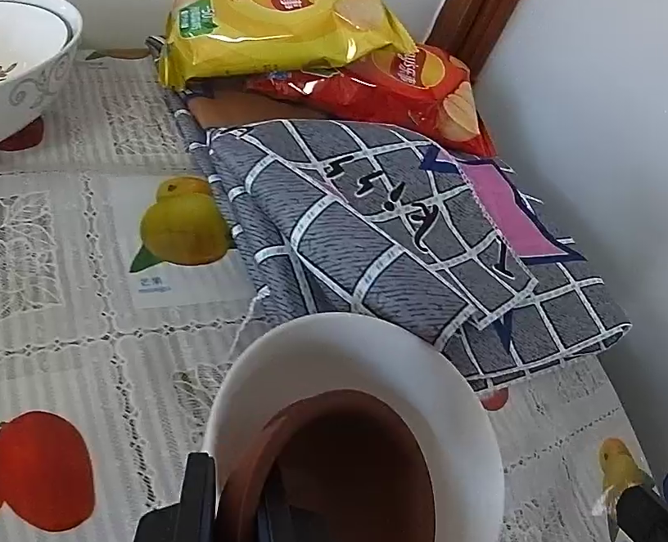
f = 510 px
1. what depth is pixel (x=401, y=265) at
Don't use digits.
Twenty-two centimetres
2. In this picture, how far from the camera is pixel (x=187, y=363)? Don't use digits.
Twenty-three centimetres
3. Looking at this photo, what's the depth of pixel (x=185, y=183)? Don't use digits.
Twenty-nine centimetres
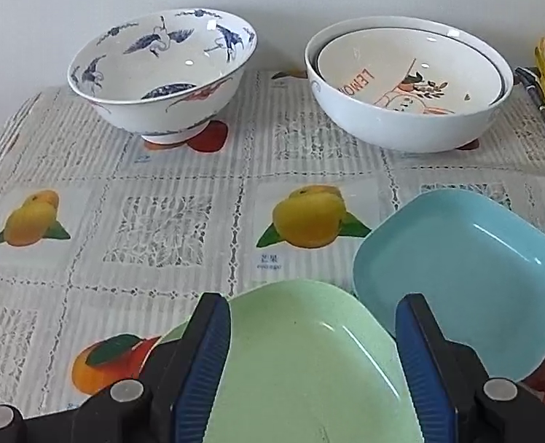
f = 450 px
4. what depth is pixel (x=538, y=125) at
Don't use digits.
Forty-one centimetres
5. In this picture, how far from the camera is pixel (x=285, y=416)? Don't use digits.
Twenty-four centimetres
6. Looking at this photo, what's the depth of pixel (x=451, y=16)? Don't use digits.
Forty-six centimetres
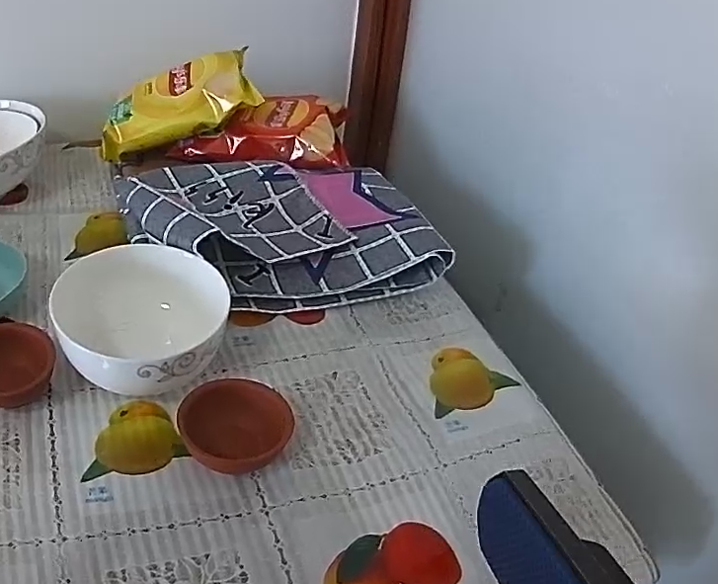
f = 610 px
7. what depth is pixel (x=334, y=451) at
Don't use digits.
Thirty-nine centimetres
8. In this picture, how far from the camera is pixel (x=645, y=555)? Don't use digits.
Thirty-seven centimetres
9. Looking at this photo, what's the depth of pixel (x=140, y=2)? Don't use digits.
Sixty-five centimetres
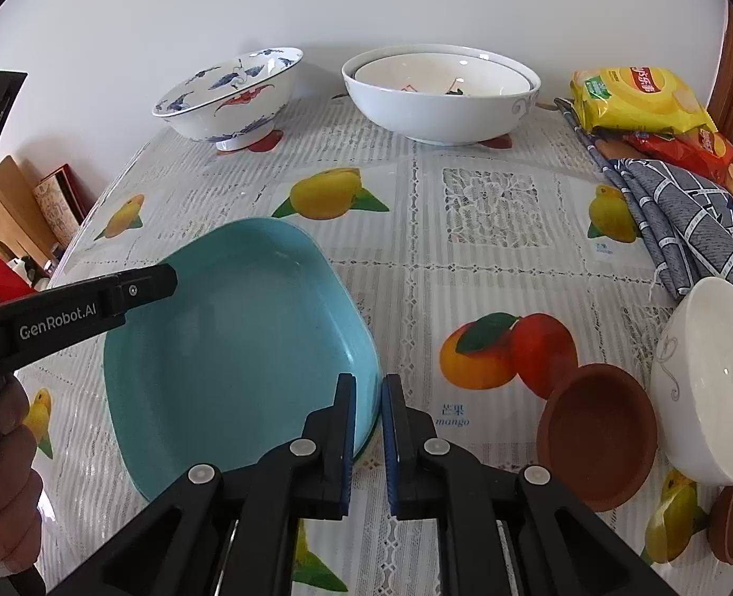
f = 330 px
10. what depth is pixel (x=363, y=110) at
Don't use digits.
Twenty-six centimetres
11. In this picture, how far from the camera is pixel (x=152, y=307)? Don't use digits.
Sixteen centimetres
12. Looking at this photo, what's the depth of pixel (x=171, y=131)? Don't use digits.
Forty centimetres
